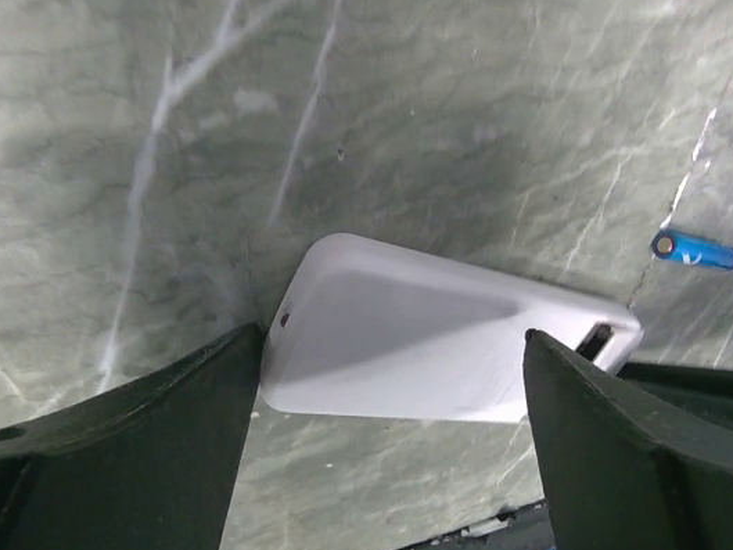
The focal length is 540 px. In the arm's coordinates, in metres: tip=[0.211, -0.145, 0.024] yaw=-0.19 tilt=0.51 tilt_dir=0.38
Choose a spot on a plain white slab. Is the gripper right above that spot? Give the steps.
Plain white slab: at (385, 330)
Going straight down, the gripper lands at: (391, 338)
Gap right in the image ≈ -0.002 m
Gap up in the image ≈ 0.004 m
Image right, in the arm's axes = (cos(yaw), sin(yaw)) = (cos(-0.19), sin(-0.19)) = (0.982, -0.189)
Image up, in the arm's axes = (-sin(yaw), cos(yaw)) = (0.189, 0.982)
Move = gap right × image right + gap up × image up = -0.002 × (0.982, -0.189) + 0.004 × (0.189, 0.982) = (-0.001, 0.004) m
Target = tip + move = (0.211, -0.145) + (-0.001, 0.004) = (0.210, -0.141) m
Length of the move = √((-0.001)² + 0.004²) = 0.004 m
Lined up (within 0.02 m)? 0.004 < 0.02, so yes
